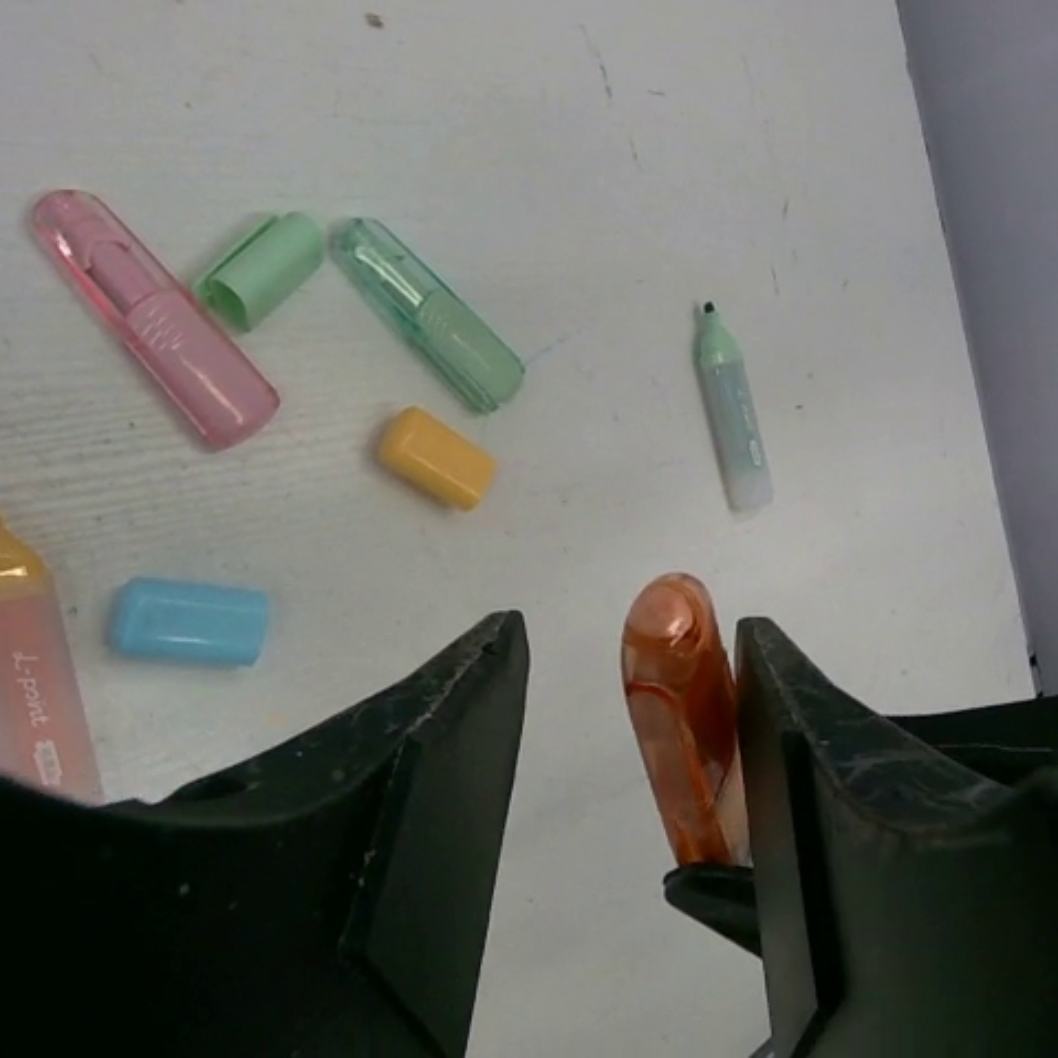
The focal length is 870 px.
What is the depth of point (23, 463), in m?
0.246
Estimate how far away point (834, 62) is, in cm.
51.8
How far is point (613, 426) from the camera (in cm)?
38.9
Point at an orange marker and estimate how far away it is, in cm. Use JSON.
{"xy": [677, 673], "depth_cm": 12.4}
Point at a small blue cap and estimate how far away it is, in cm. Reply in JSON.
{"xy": [168, 618], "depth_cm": 25.3}
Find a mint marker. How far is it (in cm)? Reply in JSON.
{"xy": [741, 452], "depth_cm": 42.6}
